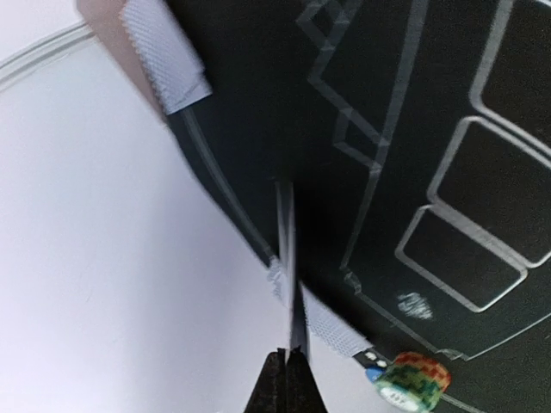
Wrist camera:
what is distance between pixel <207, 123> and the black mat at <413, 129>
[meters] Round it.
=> 0.13 meters
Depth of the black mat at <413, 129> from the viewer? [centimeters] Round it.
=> 8 centimeters
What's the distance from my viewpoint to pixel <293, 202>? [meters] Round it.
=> 0.14 meters
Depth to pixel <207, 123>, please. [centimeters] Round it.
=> 17 centimeters
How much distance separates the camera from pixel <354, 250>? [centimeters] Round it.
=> 14 centimeters
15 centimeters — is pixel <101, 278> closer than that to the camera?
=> no
